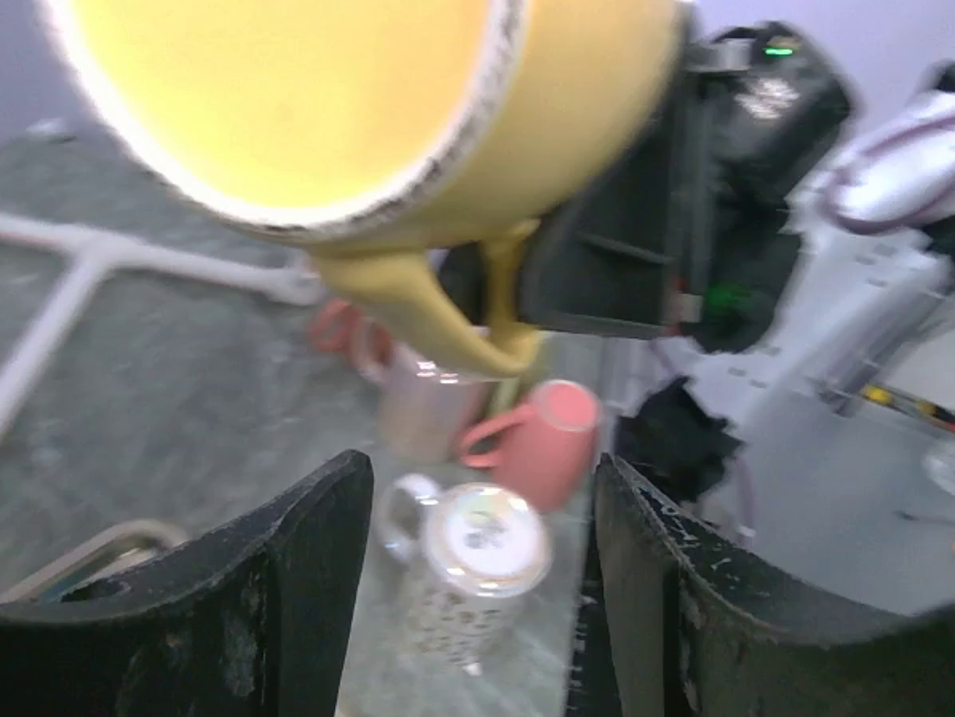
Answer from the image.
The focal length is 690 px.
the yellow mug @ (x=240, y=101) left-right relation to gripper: left
